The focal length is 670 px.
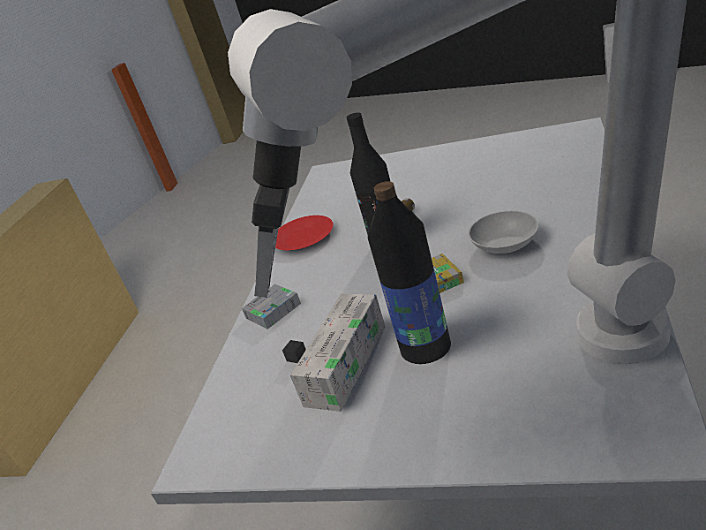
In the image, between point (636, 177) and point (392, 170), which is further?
point (392, 170)

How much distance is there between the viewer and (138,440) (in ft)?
7.045

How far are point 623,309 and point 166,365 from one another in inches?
74.06

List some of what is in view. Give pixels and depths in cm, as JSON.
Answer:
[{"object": "block", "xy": [294, 351], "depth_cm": 117.8}, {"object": "bottle", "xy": [408, 278], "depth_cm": 101.5}, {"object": "box", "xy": [271, 306], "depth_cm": 131.6}]

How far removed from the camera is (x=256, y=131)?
0.675 meters

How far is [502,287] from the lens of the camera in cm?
122.3

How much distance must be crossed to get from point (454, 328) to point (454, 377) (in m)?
0.124

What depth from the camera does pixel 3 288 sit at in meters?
2.140

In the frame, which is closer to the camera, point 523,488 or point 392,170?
point 523,488

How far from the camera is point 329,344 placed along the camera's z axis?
109.4 centimetres

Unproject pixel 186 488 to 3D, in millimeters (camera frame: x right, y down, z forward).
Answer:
(-252, 337, 1011)

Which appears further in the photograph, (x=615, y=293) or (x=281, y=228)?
(x=281, y=228)

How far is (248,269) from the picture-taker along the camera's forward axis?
9.485ft

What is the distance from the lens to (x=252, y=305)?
133.9 cm

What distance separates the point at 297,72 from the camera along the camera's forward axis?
0.630m

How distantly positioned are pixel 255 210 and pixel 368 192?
26.92 inches

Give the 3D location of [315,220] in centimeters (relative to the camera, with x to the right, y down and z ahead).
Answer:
(-9.1, -10.8, 161.3)

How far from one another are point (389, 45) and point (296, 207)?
1.079 m
